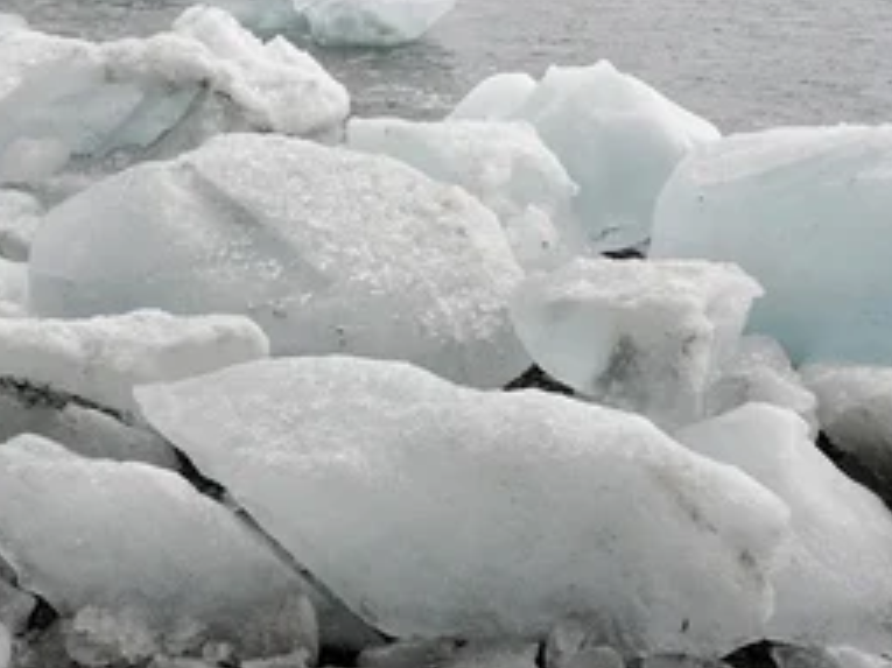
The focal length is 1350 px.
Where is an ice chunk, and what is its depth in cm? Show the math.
Position in the image: (484, 501)
Edges: (148, 417), (764, 578)
Span in pixels = √((764 - 148)² + (578 - 417)²) = 637 px
True span ≈ 104.5 cm
Distance = focal length · true span / span in pixels = 1350 · 104.5 / 637 = 221.5 cm
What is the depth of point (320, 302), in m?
2.995
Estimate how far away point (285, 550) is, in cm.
232.7
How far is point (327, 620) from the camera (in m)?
2.292
